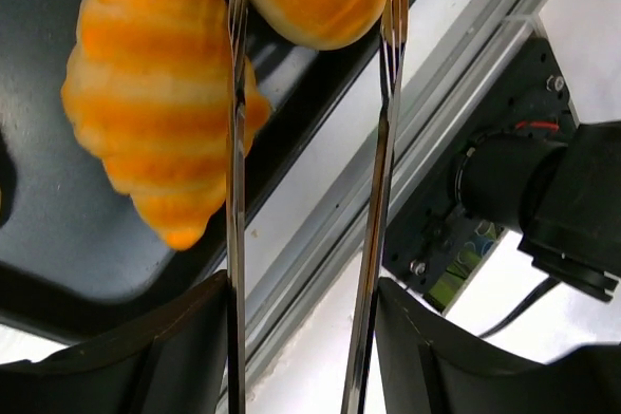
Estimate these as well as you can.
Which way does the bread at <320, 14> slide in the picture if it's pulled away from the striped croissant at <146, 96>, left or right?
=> right
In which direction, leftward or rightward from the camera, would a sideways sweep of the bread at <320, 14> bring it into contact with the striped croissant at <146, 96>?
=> leftward
